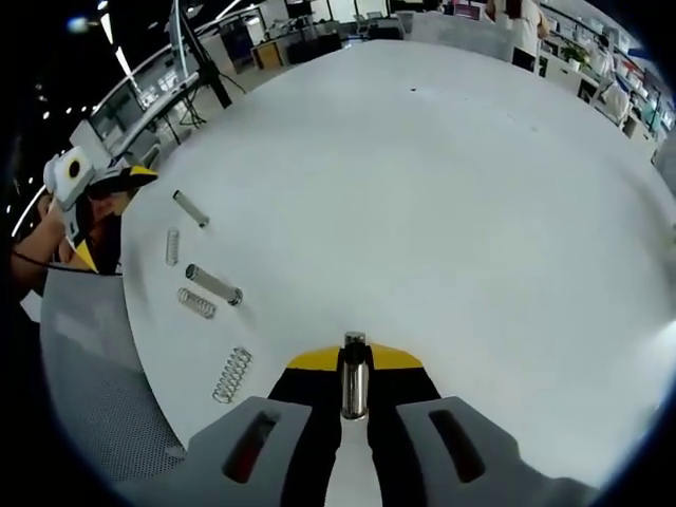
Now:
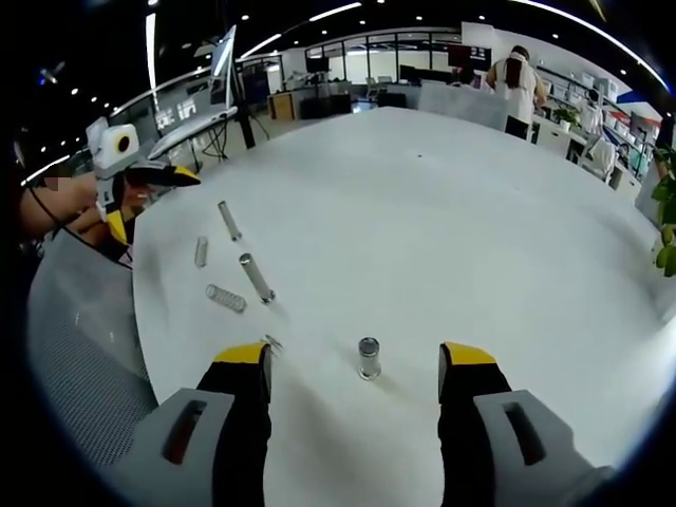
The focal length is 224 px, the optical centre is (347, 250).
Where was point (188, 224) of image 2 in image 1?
[163, 212]
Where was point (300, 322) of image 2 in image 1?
[268, 328]
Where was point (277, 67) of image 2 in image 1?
[257, 19]
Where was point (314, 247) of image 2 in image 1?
[281, 225]
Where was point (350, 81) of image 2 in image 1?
[337, 21]
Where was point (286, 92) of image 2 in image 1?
[270, 41]
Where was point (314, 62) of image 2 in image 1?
[295, 8]
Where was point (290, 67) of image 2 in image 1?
[271, 16]
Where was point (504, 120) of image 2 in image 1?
[510, 52]
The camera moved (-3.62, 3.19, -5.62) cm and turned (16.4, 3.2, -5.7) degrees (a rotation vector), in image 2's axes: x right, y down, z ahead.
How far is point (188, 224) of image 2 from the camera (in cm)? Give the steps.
In image 1: (163, 212)
Lens distortion: too large to triangulate
Depth by eye ~ 33.5 cm
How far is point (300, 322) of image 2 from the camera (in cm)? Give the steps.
In image 1: (268, 328)
Lens distortion: too large to triangulate
Depth by eye ~ 18.9 cm
